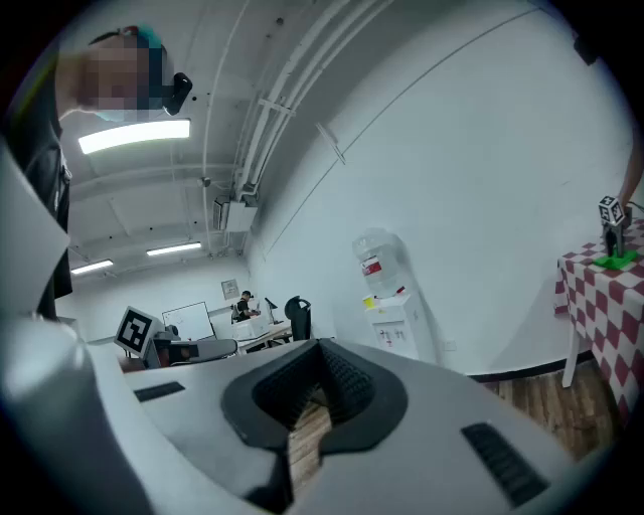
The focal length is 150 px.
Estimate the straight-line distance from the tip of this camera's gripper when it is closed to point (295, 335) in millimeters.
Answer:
1092

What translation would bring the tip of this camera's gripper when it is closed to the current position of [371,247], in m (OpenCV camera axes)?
(0.325, -0.143, 0.846)

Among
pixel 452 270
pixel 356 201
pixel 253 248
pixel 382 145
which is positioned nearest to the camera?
pixel 452 270

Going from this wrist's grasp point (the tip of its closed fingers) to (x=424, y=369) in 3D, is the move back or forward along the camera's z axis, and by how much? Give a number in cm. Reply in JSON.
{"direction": "back", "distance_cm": 5.0}

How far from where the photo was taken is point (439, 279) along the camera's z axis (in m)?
0.840

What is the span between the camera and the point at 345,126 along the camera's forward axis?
1.120 meters

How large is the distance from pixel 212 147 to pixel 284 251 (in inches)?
80.84

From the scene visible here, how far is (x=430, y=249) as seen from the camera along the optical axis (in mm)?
862

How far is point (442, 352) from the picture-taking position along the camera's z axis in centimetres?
83.7

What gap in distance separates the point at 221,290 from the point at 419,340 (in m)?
4.627

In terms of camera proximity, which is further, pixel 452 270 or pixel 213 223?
pixel 213 223

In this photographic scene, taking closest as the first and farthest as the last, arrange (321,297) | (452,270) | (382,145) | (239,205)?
1. (452,270)
2. (382,145)
3. (321,297)
4. (239,205)

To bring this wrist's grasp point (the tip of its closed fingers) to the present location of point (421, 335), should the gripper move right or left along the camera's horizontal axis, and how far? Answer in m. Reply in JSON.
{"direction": "right", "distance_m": 0.631}

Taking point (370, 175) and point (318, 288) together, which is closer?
point (370, 175)

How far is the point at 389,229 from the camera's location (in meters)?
1.057

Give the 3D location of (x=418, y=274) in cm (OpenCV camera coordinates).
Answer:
(66.0, 8.5, 94.8)

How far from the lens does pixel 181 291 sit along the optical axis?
3.109 meters

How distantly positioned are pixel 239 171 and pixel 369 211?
6.327 feet

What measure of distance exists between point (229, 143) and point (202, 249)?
2977mm

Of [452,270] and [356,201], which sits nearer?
[452,270]

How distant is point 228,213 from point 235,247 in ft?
7.022

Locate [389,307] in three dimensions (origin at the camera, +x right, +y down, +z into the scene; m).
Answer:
(0.402, 0.272, 0.844)

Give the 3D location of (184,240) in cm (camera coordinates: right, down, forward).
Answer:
(-319.7, -48.7, 279.6)

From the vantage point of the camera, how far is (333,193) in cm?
140.6

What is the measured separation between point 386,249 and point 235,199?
2.437 meters

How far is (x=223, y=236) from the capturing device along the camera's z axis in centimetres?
351.7

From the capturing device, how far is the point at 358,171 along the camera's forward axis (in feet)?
3.754
